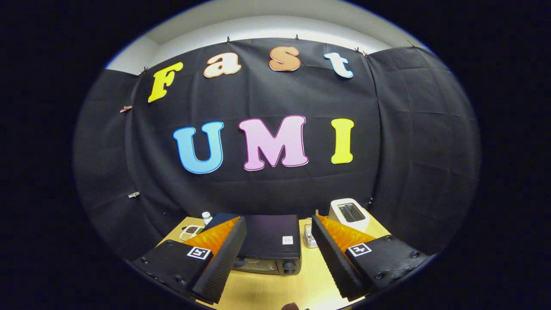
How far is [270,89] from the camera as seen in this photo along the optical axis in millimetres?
740

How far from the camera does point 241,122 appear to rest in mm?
754

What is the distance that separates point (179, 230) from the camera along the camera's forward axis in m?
0.541

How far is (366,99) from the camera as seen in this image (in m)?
0.803

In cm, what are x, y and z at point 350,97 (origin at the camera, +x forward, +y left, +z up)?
(79.2, -48.7, 49.8)

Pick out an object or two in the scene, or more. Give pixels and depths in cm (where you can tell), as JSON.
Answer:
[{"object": "little white bottle", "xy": [206, 216]}, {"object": "white slot toaster", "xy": [349, 213], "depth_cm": 44.7}, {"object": "wooden table", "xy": [275, 288]}, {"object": "black toaster oven", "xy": [270, 241]}, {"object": "small wire rack", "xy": [309, 237]}]

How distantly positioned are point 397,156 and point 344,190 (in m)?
0.512

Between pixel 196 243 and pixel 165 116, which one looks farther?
pixel 165 116

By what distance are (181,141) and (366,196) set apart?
54.96 inches

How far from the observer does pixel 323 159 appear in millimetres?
836

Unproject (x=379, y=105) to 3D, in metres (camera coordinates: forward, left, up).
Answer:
(0.812, -0.772, 0.489)

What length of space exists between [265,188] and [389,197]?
0.955 meters

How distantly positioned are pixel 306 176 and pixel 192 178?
0.732 m

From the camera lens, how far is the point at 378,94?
78.5cm

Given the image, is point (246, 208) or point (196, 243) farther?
point (246, 208)

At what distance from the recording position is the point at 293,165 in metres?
0.828

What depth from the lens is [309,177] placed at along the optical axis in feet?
2.780
